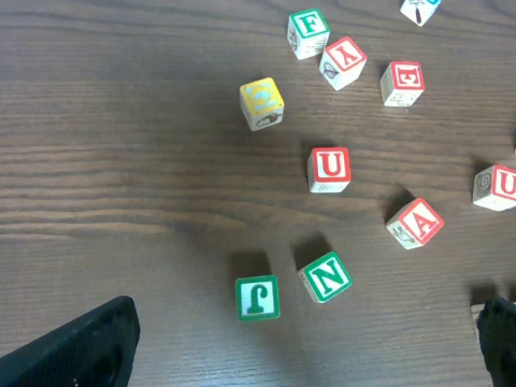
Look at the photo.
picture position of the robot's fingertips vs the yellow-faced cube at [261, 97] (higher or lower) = lower
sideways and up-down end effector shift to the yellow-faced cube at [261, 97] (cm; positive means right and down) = -3.7, -1.6
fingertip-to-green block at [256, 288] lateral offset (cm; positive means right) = -3.5
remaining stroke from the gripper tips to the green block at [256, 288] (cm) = 12.6
